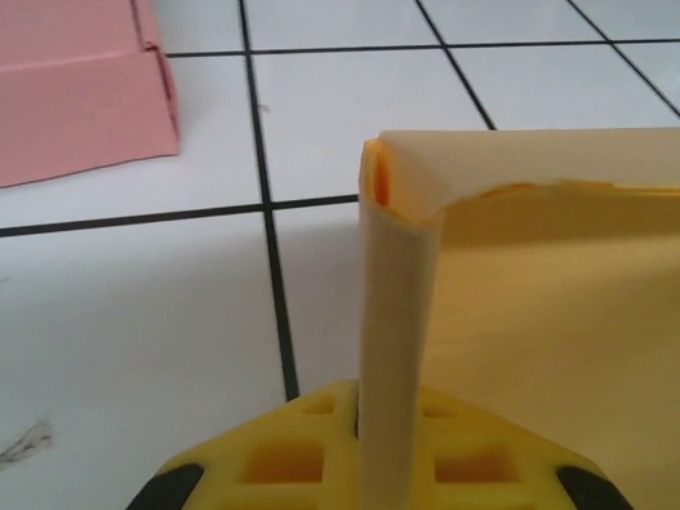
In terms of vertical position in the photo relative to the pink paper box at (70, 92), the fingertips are further down.
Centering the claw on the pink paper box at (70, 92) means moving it 9.8 cm to the left and 3.8 cm up.
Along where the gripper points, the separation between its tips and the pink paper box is 9.3 cm.
